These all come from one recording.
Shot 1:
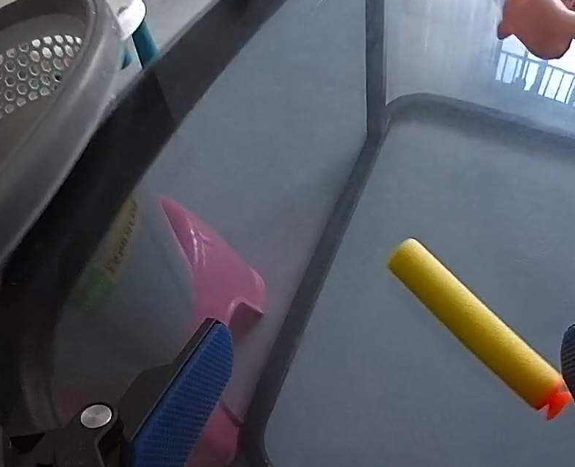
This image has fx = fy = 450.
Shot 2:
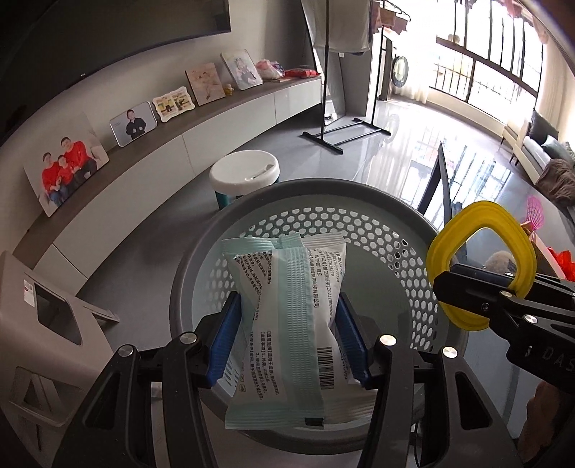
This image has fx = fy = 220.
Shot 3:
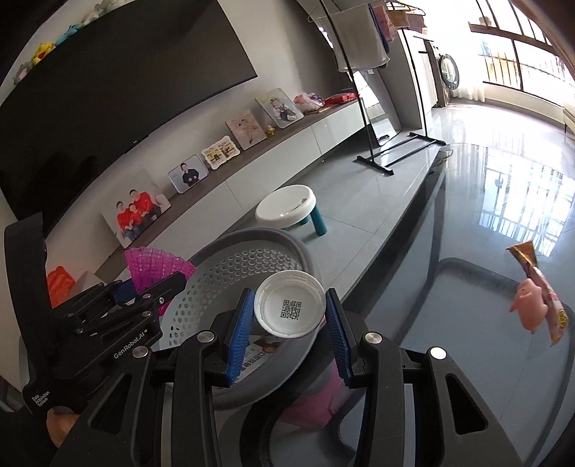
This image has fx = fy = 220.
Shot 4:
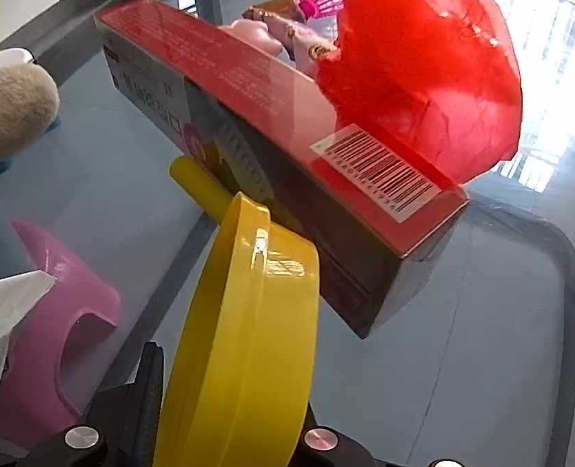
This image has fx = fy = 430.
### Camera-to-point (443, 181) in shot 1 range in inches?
6.6in, roughly.

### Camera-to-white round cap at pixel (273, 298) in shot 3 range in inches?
The camera is 4.9in from the white round cap at pixel (273, 298) in shot 3.

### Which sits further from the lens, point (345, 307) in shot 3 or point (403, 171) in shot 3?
Point (403, 171) in shot 3 is farther.

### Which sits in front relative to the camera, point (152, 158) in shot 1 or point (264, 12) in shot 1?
The nearer one is point (152, 158) in shot 1.

